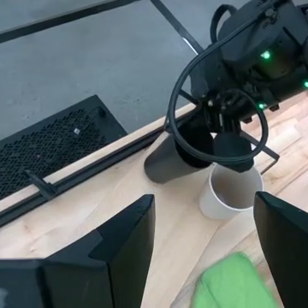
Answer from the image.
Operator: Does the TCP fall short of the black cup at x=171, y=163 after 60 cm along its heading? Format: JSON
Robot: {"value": false}
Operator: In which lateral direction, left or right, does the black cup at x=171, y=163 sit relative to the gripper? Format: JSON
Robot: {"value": "left"}
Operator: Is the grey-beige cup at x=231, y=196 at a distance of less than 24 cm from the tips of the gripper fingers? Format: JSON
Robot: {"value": false}
